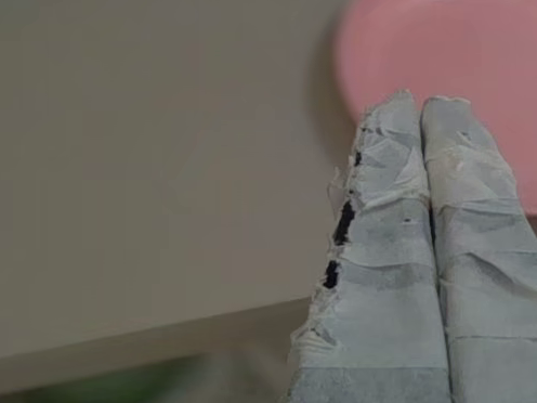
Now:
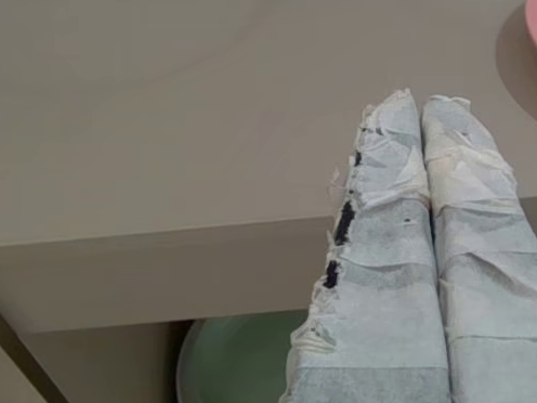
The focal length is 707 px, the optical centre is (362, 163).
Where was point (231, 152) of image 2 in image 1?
[12, 252]
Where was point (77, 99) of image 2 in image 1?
out of view
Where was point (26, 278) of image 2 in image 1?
out of view
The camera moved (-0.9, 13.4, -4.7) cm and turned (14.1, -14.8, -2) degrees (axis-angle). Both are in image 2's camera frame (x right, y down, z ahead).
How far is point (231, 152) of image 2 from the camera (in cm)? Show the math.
Same point in image 1: (12, 252)
Lens distortion: small
Corrected for the turn = (12, 252) rotated by (-14.1, 14.8, 2) degrees = (199, 413)
Disparity in y = 413 - 152 = 261 px
Pixels from centre = 413 - 163 = 250 px
Depth = (focal length · move down - pixels from centre · move ahead) / disparity = (707 · 13.4 - 250 · (-4.7)) / 261 = (9473.8 - (-1175)) / 261 = 10648.8 / 261 = 40.8 cm
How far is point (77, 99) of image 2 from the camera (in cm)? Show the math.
Same point in image 1: out of view, so can't triangulate
Depth by eye ≈ 45.2 cm
